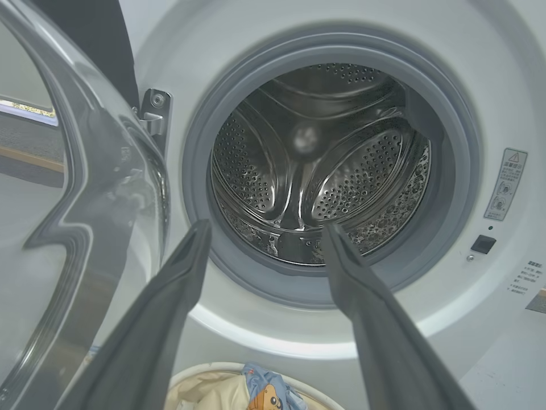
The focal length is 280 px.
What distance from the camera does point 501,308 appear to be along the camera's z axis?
1.181 ft

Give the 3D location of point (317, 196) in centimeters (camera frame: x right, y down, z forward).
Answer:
(10.9, -2.0, 70.6)

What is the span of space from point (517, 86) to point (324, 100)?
0.368m

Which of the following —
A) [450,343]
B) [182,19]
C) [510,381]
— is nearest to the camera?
[182,19]

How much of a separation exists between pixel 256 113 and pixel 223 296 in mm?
403

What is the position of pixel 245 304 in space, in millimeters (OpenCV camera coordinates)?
(-41, 144, 409)

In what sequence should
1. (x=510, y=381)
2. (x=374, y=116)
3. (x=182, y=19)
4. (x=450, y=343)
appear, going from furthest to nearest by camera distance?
1. (x=510, y=381)
2. (x=374, y=116)
3. (x=450, y=343)
4. (x=182, y=19)

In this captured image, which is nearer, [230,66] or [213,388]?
[230,66]

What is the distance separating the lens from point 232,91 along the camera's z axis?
0.899ft

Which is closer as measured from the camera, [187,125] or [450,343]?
[187,125]

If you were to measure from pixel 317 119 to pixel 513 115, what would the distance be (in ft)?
1.267

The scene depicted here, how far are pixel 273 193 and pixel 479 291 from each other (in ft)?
1.574

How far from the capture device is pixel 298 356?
0.420m

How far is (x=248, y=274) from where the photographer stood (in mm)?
395

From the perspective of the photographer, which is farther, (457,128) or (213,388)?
(213,388)

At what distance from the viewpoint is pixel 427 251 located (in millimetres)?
349

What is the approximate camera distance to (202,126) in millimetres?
293

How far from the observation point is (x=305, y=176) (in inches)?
27.20

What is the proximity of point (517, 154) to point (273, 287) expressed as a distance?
333 mm

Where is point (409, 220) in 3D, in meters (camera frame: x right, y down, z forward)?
(0.189, 0.021, 0.388)

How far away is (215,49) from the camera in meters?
0.261

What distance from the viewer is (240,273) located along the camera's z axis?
1.268 ft

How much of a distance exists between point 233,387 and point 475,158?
1.331ft
